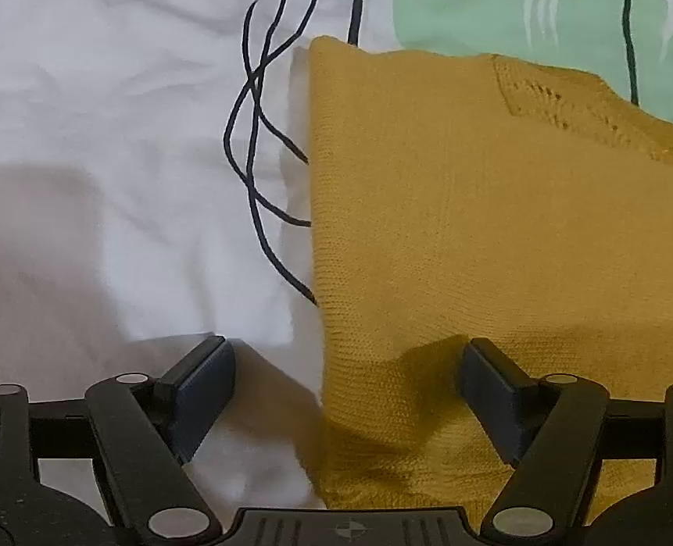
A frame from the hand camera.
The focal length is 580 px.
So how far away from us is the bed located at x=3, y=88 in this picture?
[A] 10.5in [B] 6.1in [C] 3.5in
B

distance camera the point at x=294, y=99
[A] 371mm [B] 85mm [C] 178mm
C

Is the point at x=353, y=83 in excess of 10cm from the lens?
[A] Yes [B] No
A

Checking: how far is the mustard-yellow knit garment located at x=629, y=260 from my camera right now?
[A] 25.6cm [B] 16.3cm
B

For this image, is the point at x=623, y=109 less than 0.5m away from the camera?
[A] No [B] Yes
B

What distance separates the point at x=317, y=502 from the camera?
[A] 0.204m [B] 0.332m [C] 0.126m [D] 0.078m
C

